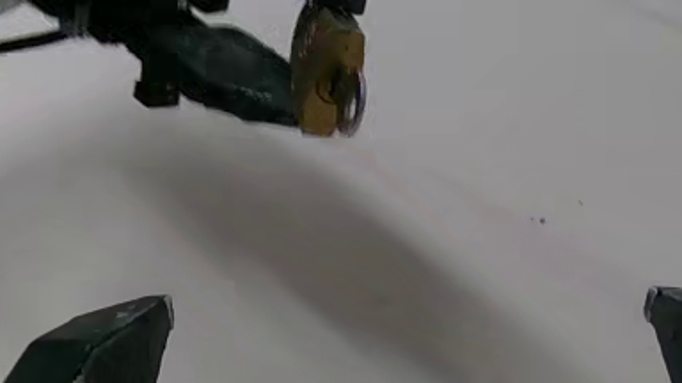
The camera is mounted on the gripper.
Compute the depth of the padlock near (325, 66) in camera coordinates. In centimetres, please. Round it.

around 15cm

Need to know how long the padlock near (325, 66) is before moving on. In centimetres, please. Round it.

around 3cm

